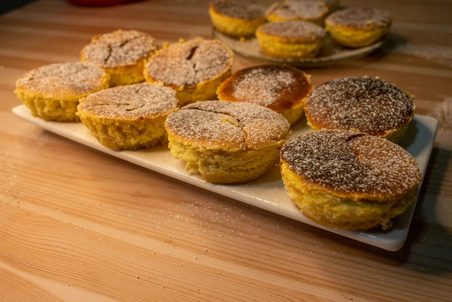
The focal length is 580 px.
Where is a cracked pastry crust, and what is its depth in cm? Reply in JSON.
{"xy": [348, 179], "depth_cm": 33.3}
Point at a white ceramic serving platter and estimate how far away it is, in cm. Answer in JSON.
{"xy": [266, 183], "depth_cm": 38.0}
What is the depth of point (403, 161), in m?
0.35
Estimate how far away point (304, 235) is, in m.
0.37
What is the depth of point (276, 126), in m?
0.39
